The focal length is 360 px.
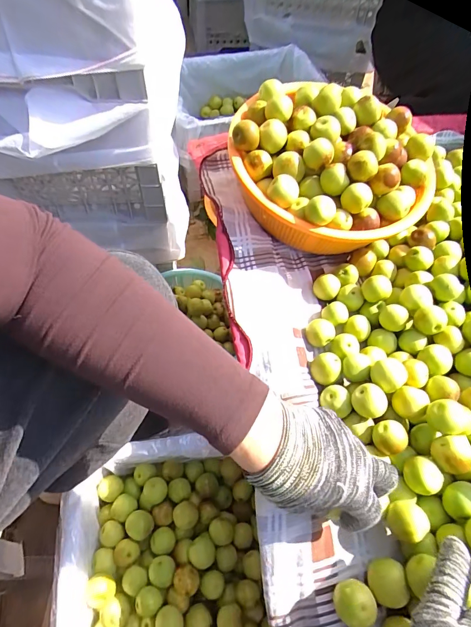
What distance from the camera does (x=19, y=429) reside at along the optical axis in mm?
325

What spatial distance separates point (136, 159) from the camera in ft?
1.802

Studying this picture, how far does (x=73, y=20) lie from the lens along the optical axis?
0.398 m

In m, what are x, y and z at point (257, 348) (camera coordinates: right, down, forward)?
(0.024, 0.039, 0.398)

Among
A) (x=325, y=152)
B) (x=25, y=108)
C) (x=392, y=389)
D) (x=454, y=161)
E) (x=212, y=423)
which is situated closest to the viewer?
(x=212, y=423)

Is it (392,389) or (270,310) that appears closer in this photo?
(392,389)

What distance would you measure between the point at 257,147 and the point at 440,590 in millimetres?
453

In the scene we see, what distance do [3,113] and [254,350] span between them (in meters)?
0.462

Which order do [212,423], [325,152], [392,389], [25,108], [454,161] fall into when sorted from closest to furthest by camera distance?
[212,423]
[392,389]
[325,152]
[25,108]
[454,161]

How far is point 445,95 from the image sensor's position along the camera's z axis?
666 mm

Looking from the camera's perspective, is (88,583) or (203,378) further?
(88,583)

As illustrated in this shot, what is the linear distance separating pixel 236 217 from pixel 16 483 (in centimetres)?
38.5

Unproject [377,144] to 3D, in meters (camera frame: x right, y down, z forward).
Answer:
(0.163, -0.193, 0.409)

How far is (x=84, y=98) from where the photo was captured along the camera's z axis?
1.559ft

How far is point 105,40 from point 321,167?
298 mm

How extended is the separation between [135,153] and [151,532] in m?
0.542

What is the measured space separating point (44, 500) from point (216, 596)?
0.379 meters

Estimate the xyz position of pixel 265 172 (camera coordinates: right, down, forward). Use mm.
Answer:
(36, -171, 434)

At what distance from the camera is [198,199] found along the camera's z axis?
1037 mm

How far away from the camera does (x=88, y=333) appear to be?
0.258 meters

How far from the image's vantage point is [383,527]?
0.345m

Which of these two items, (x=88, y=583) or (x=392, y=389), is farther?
(x=88, y=583)

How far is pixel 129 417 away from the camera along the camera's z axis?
16.08 inches
